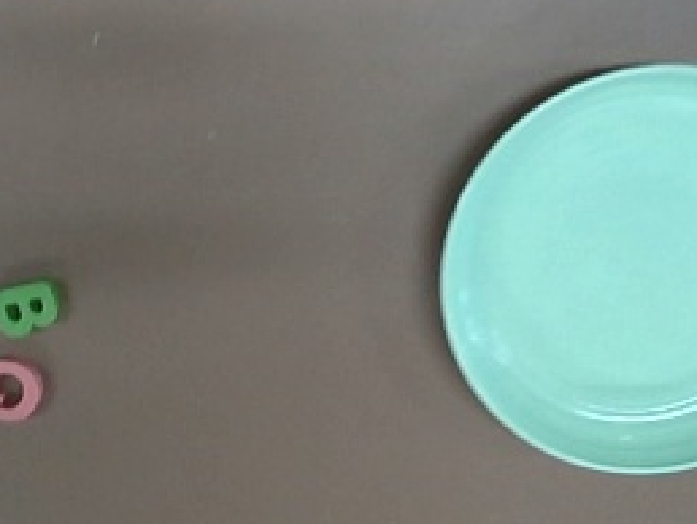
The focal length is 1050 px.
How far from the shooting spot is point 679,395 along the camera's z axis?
1.717 ft

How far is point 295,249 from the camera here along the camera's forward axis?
505 mm

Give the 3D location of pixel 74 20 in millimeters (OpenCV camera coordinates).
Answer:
(-127, -112, 473)

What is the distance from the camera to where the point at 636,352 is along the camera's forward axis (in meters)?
0.518

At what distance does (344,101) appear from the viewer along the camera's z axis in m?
0.486

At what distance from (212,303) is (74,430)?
9.8 centimetres

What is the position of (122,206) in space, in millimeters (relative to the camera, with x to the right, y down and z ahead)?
(-108, -27, 498)

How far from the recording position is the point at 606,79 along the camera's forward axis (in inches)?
18.15

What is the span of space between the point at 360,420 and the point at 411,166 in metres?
0.131

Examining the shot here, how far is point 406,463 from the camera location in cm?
53.8

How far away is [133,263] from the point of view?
19.92 inches

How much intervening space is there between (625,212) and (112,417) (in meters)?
0.271

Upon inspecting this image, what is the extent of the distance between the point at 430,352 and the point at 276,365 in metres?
0.076

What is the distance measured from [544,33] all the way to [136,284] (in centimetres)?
22.8

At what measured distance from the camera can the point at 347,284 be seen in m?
0.511

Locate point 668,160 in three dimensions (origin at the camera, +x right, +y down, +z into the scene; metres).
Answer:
(0.150, -0.048, 0.492)

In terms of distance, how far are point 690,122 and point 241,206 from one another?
0.214m

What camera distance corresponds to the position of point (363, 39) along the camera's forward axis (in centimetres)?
47.7
